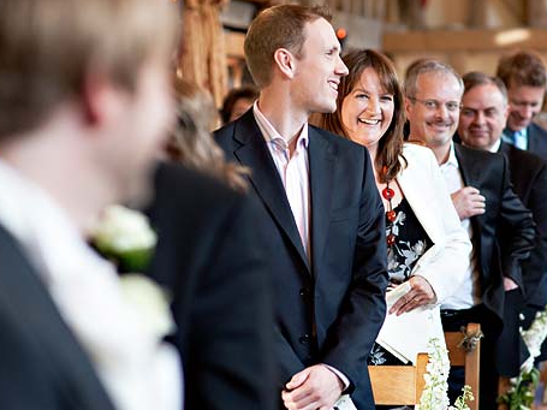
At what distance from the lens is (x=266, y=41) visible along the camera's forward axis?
3.56 meters

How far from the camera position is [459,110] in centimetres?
514

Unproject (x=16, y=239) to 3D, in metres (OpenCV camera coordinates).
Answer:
(-0.25, 0.03, 1.38)

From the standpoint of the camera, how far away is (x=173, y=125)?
223cm

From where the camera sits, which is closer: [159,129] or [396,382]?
[159,129]

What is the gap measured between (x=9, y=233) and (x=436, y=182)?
10.3ft

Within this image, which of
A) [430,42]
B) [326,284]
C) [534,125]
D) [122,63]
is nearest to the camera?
[122,63]

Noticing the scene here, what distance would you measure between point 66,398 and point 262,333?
58cm

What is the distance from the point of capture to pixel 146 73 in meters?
1.43

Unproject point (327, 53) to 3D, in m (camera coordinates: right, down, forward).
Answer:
(0.13, -0.38, 3.54)

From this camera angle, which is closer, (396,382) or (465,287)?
(396,382)

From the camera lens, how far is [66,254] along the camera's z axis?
144 centimetres

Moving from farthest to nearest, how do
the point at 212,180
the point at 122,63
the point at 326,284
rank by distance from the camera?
the point at 326,284 > the point at 212,180 > the point at 122,63

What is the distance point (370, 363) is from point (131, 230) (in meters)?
2.44

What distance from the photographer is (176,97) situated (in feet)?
7.57

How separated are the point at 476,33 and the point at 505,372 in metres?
6.90

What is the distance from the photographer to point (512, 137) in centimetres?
623

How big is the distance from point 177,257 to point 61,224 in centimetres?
49

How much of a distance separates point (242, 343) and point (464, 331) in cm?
241

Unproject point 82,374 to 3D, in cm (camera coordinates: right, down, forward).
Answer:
(-18, 16, 139)

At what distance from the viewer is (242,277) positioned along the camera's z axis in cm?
191

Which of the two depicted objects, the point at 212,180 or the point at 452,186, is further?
the point at 452,186

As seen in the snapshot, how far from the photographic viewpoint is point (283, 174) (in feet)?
11.4
